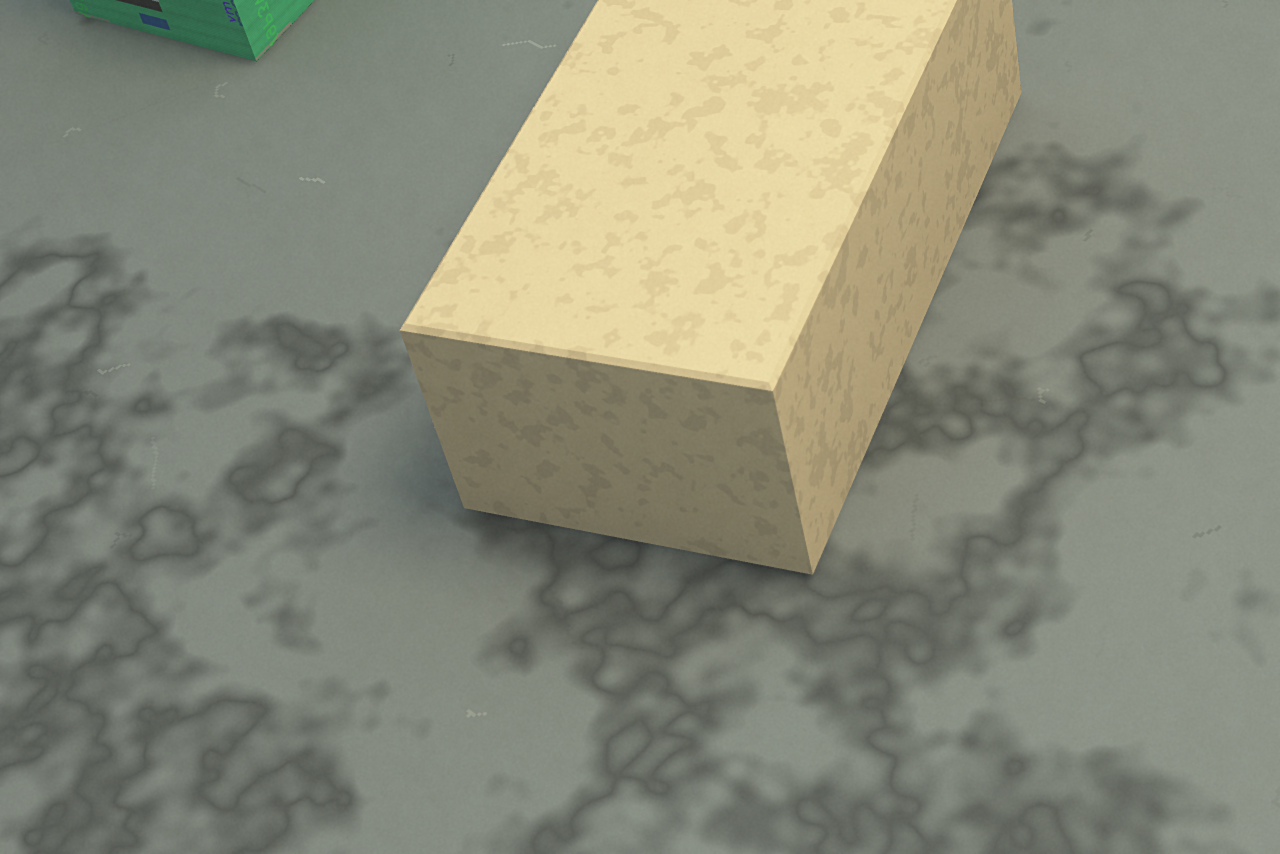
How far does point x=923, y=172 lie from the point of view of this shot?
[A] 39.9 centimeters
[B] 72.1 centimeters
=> A
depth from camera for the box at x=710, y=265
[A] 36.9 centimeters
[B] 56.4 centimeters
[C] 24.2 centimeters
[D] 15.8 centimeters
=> A
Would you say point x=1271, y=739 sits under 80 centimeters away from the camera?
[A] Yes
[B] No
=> A
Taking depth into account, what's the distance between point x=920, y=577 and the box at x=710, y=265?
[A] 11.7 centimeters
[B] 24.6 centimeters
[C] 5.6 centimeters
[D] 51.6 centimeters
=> C
